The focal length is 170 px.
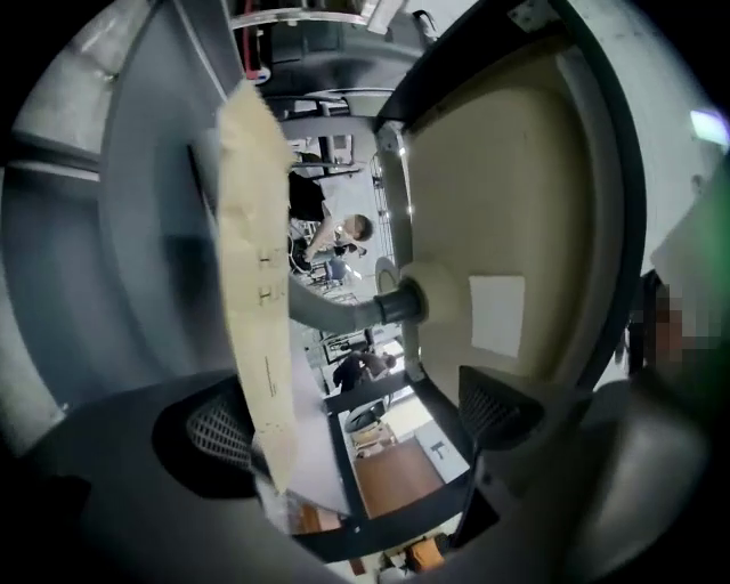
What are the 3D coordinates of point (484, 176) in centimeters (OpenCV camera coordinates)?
(10.5, -10.0, 11.8)

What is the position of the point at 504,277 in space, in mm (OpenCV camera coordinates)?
(125, -10, 130)

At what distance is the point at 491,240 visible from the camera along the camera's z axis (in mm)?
134

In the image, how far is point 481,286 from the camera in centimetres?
15.4

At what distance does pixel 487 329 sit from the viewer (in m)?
0.159

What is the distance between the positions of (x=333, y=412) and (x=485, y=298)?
46.1cm

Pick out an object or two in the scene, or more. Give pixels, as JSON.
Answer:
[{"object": "grey drain pipe", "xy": [337, 305]}, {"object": "basin", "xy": [513, 172]}]

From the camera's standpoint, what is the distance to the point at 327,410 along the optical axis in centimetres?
41.2

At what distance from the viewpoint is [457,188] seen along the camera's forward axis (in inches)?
5.85

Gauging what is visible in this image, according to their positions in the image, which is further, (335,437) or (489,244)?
(335,437)

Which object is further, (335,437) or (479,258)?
(335,437)

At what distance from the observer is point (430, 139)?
15.1 cm

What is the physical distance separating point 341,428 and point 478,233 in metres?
0.495

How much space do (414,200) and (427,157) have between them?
0.058 meters

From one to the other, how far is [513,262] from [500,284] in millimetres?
24

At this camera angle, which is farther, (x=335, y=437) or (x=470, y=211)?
(x=335, y=437)

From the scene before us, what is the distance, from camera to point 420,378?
0.451m

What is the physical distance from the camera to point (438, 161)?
156 millimetres
